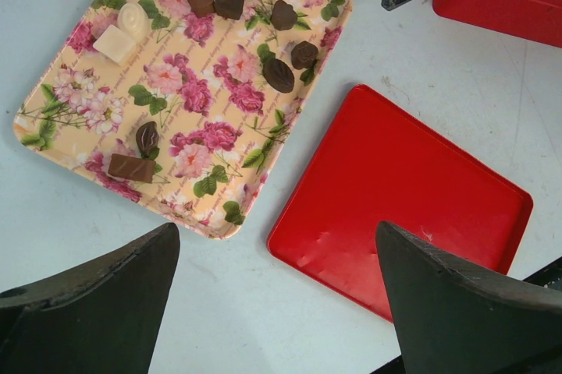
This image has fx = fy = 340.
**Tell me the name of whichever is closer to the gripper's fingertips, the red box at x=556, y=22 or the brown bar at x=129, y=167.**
brown bar

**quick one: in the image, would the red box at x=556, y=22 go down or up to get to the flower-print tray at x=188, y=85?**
down

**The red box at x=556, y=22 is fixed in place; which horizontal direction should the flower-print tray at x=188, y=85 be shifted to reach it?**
right

